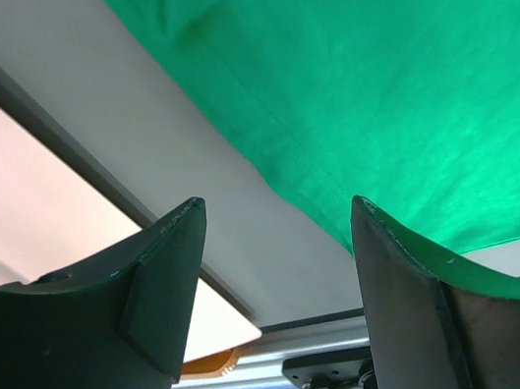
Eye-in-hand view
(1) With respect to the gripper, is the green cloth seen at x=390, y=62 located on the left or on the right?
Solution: Right
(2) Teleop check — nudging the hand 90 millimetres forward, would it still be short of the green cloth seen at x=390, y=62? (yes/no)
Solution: No
